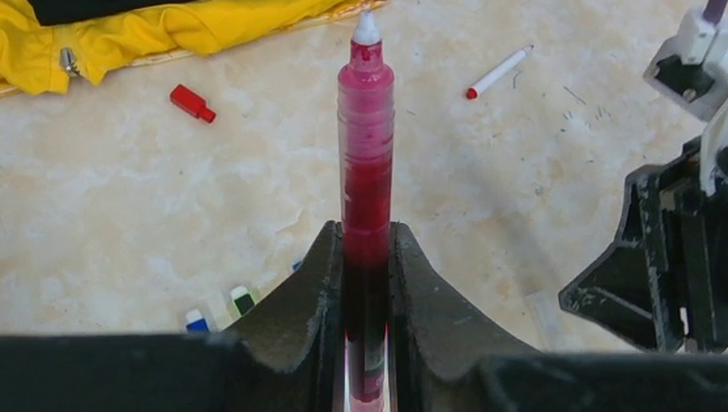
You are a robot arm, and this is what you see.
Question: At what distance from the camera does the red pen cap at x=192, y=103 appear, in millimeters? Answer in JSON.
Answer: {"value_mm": 402}

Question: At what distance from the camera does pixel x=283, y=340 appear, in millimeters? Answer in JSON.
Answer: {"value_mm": 79}

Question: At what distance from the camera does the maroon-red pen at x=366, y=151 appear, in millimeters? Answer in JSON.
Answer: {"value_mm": 99}

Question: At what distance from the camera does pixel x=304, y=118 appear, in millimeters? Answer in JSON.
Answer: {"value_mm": 429}

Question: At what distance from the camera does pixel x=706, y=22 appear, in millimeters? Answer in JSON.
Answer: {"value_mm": 232}

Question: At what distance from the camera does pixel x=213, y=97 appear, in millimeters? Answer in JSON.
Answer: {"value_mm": 420}

